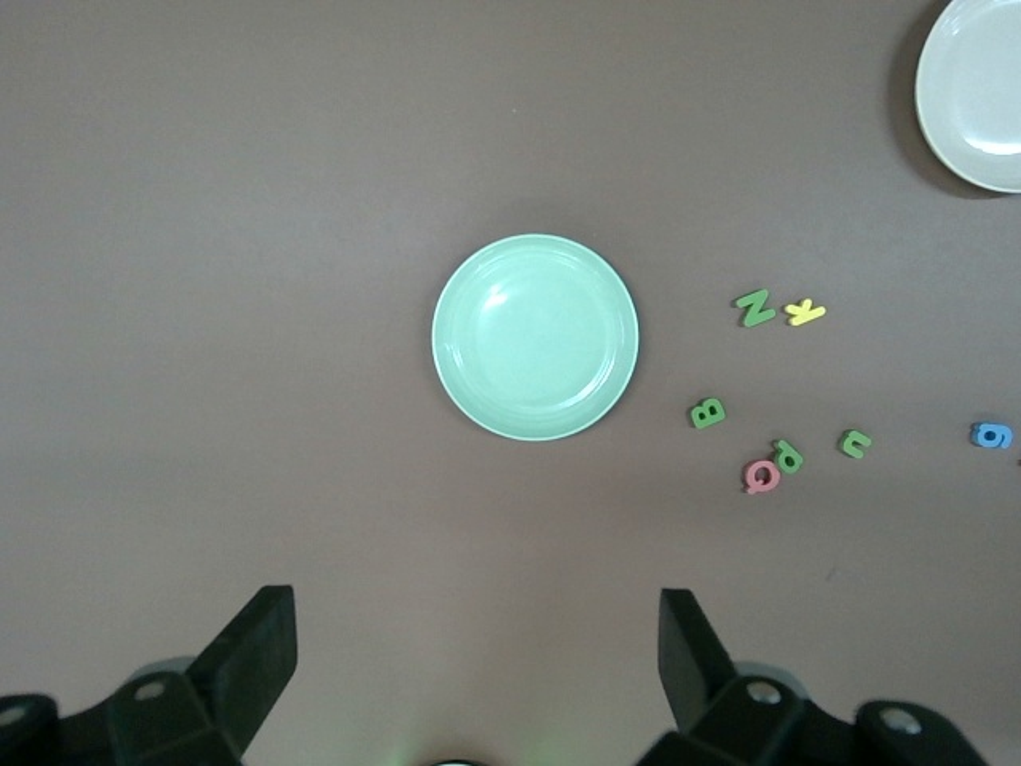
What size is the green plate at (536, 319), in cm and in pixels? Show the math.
True span ≈ 19.9 cm
Opposite edges: (535, 235), (535, 439)
Span in the image = 439 - 235 = 204 px
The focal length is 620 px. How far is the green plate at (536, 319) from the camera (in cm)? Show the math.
Distance from the camera = focal length · true span / span in the image = 620 · 19.9 / 204 = 60.5 cm
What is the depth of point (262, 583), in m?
0.677
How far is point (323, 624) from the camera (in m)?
0.681
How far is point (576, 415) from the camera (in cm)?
61.6
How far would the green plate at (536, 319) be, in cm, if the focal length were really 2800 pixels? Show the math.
Distance from the camera = focal length · true span / span in the image = 2800 · 19.9 / 204 = 273.1 cm
